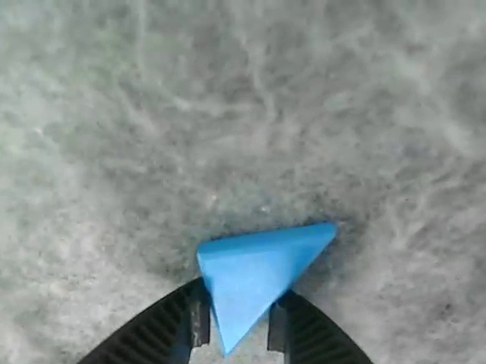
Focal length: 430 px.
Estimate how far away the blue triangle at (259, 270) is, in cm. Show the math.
Physical size ~ 2.0 cm
Edges: (223, 238), (284, 293)
Apparent size = sqrt((284 - 223)**2 + (293 - 238)**2) = 82 px
Distance from the camera = focal length * physical size / apparent size = 430 * 2.0 / 82 = 10.5 cm
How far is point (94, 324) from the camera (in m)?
0.123
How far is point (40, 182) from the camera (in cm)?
10.4
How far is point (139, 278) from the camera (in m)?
0.115
